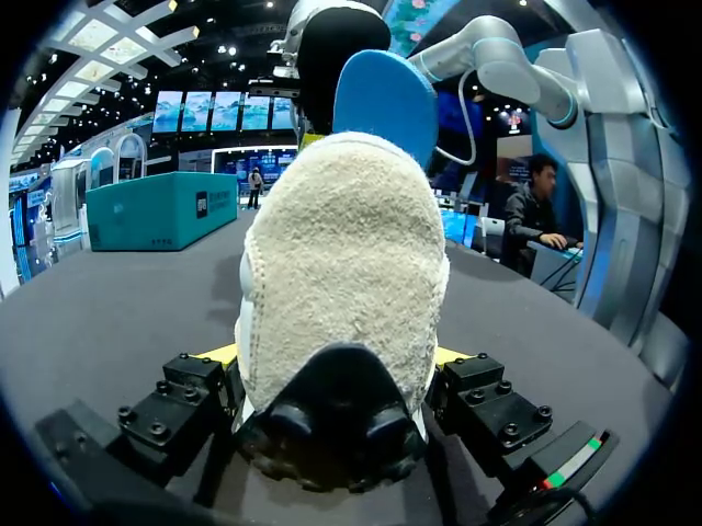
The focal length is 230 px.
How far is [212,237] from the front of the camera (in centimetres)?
43.6

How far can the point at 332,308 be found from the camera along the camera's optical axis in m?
0.06

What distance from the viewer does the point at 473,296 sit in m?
0.25

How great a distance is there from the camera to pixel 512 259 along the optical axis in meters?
1.14

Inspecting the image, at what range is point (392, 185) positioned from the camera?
6.4 centimetres

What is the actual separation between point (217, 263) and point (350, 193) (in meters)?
0.30

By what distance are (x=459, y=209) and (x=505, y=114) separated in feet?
9.46

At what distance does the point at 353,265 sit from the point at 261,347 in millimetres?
36

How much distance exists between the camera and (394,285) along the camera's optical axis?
0.210 ft

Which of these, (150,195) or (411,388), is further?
(150,195)

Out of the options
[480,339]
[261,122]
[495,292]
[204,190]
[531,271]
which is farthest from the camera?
[261,122]

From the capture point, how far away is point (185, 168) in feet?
14.19

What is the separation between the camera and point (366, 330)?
0.06m

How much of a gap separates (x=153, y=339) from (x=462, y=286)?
34.2 centimetres

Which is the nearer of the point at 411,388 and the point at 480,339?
the point at 411,388

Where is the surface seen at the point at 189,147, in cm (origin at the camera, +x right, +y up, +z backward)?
(-369.0, 275.2, -413.3)

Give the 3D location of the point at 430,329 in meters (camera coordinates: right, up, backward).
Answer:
(0.027, -0.021, -0.066)

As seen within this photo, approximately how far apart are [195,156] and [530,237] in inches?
239.87

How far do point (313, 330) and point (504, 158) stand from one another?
4.94 metres

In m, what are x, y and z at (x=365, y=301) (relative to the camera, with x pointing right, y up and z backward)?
(0.006, -0.011, -0.063)

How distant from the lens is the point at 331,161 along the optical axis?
0.206ft

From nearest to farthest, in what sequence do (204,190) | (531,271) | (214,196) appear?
(204,190) → (214,196) → (531,271)

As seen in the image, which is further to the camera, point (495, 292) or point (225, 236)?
point (225, 236)
